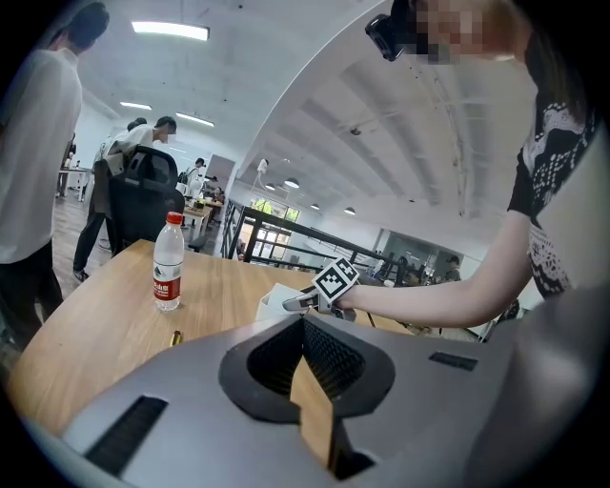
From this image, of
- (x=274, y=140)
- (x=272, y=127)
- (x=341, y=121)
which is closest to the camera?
(x=272, y=127)

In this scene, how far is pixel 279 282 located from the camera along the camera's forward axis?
0.642 meters

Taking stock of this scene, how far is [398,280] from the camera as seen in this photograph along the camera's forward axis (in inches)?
80.21

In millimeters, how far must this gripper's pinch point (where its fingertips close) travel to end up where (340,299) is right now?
213

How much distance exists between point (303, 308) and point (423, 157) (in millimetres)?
4068

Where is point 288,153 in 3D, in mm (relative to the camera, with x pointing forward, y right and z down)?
(4490, -513, -3145)

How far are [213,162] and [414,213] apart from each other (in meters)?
6.985

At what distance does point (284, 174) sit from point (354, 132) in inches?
174.00

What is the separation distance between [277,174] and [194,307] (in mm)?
6494

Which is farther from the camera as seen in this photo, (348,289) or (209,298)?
(209,298)

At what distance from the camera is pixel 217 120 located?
309.7 centimetres

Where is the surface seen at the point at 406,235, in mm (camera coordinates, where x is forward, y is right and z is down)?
(4330, 3546, -303)

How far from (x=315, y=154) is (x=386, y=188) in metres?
2.737

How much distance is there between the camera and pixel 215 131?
3516 millimetres

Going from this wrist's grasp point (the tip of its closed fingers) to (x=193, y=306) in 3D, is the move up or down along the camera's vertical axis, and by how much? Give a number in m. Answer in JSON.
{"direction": "down", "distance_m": 0.106}

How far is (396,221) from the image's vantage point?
456.2cm

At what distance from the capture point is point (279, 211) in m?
5.601

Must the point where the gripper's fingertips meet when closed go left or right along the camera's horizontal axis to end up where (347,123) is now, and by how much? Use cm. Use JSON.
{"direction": "right", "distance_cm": 98.2}

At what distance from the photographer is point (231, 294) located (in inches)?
16.52

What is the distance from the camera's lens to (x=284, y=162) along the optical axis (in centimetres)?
510.2

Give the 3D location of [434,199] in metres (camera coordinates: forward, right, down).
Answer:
(3.650, 4.289, -1.479)

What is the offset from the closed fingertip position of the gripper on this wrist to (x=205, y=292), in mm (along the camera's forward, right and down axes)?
(266, -303, 90)

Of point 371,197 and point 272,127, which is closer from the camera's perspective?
point 272,127

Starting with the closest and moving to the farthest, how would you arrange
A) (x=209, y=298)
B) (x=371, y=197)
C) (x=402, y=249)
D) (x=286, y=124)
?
(x=209, y=298) < (x=286, y=124) < (x=402, y=249) < (x=371, y=197)

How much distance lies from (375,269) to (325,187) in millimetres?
5177

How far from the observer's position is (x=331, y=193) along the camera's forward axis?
5.913 metres

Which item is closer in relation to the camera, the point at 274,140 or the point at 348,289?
the point at 348,289
